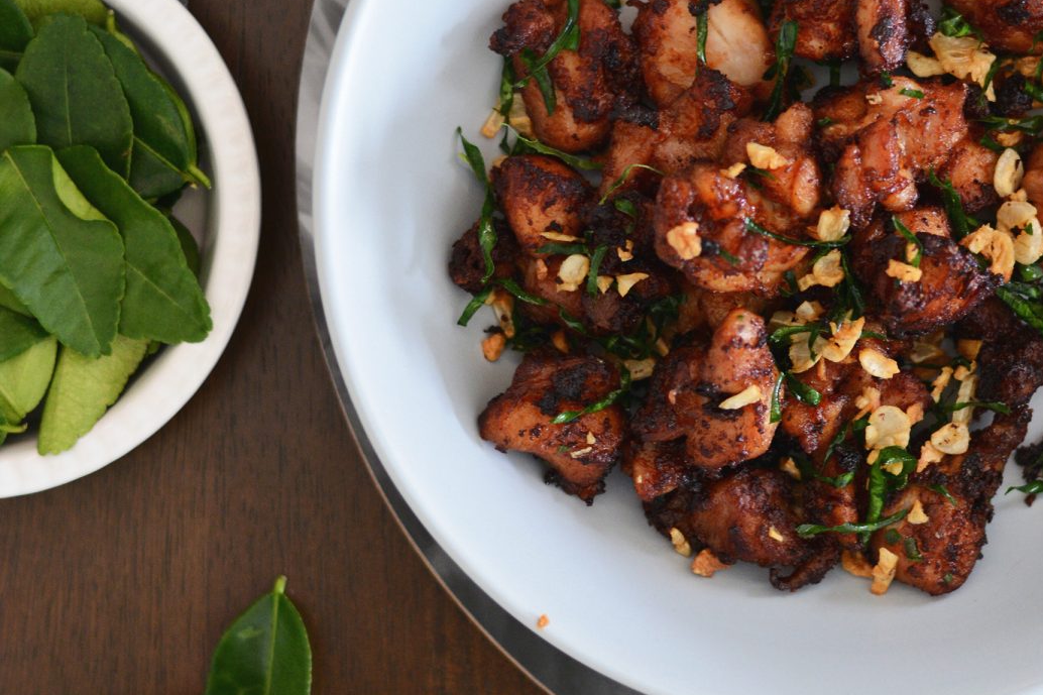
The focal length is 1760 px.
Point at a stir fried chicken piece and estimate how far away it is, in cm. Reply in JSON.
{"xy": [749, 526], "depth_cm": 41.2}
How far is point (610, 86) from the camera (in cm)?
42.5
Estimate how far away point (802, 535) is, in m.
0.416
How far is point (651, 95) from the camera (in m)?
0.425
